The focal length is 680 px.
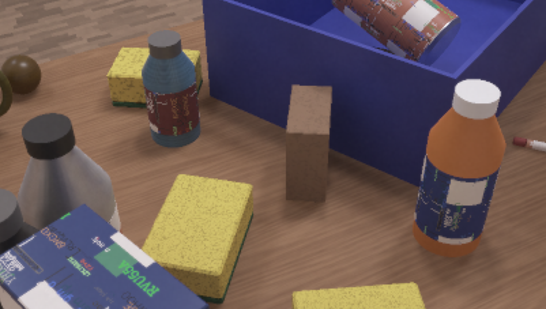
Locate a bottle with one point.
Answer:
(460, 172)

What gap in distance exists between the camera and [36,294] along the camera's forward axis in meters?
0.308

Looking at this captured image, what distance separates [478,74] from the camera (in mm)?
578

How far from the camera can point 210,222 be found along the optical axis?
20.94 inches

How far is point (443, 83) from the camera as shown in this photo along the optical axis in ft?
1.777

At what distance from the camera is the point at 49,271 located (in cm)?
31.9

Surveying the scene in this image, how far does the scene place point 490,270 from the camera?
541 mm

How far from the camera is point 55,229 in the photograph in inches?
13.41

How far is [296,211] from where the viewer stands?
0.592m

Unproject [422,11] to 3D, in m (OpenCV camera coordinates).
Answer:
(0.145, -0.139, 0.675)
